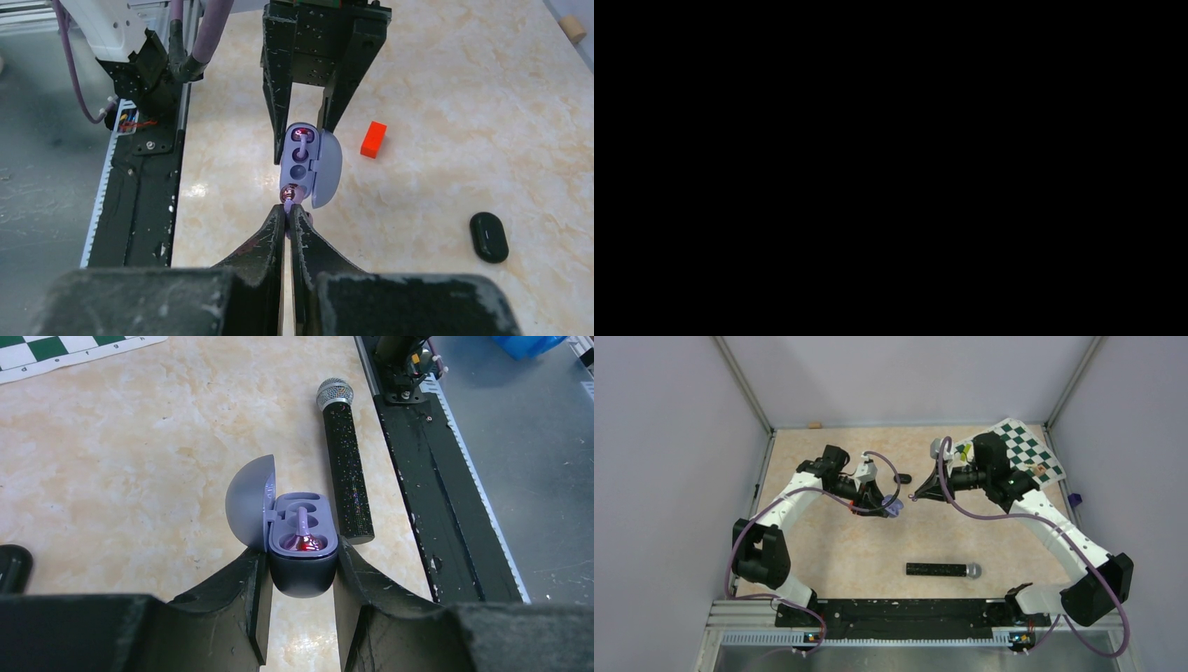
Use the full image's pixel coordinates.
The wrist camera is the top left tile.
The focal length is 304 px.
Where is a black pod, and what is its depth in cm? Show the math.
Location: (488, 237)
Edges: (482, 212), (495, 263)
Span in the image = √((495 - 482)² + (263 - 212)²) = 53 px
Real span ≈ 6.5 cm
Depth = focal length · real span / span in the image = 304 · 6.5 / 53 = 37.3 cm
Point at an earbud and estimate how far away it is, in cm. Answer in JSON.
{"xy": [287, 193], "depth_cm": 15.5}
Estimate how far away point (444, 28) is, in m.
0.587
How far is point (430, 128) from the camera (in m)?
0.488
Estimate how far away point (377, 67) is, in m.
0.554
